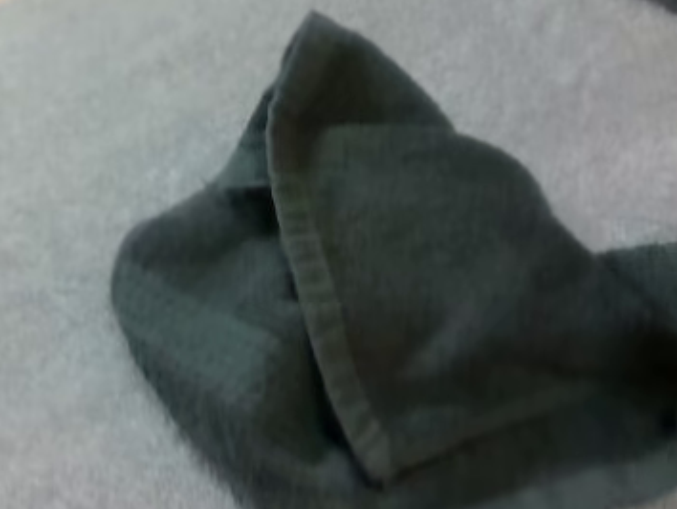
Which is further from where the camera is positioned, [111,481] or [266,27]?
[266,27]

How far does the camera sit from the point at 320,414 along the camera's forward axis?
39.7 centimetres

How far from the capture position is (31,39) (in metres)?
0.575

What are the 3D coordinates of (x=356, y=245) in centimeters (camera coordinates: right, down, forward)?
(0.6, -0.3, 41.1)

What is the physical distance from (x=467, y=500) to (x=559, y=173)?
0.155 m

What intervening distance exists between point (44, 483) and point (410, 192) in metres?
0.173

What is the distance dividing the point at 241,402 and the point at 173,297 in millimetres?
62

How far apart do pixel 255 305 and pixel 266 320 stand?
0.035 ft

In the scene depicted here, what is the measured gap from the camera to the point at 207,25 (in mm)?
566

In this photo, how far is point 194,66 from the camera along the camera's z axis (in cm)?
55.1

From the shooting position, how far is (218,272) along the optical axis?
1.418ft

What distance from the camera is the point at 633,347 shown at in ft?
1.345

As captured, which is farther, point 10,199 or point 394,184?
point 10,199

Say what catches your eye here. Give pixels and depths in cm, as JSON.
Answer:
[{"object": "crumpled towel", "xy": [393, 312], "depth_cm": 40.1}]

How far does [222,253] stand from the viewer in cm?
43.6

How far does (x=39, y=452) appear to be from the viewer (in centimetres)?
43.6

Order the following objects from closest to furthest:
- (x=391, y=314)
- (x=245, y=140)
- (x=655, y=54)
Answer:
(x=391, y=314) → (x=245, y=140) → (x=655, y=54)

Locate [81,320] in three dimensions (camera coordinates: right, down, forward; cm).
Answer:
(-10.5, 2.7, 47.1)
